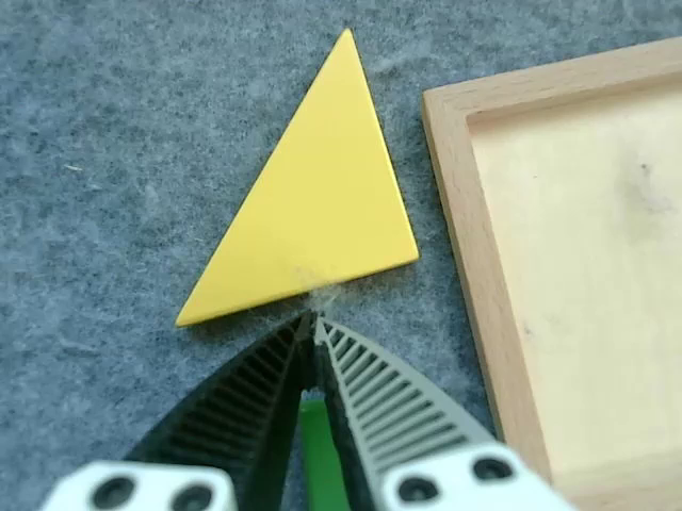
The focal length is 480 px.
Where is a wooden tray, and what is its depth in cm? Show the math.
Location: (557, 157)
Endpoints: (552, 64), (552, 480)
Span in pixels = 480 - 64 = 416 px
Real span ≈ 11.0 cm
Depth = focal length × real span / span in pixels = 480 × 11.0 / 416 = 12.7 cm
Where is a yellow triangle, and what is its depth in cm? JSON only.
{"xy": [321, 220], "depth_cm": 12.9}
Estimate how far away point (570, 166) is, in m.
0.134
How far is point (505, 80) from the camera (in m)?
0.131
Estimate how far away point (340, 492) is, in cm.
12.2
